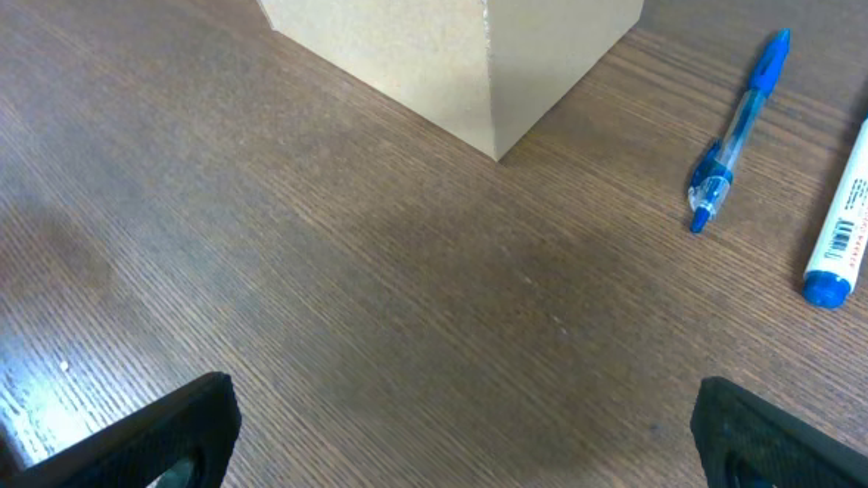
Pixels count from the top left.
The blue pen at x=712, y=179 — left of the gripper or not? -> no
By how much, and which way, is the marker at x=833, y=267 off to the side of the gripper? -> right 5.4 inches
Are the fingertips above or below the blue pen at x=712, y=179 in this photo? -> below
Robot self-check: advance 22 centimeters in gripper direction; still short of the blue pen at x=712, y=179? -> no
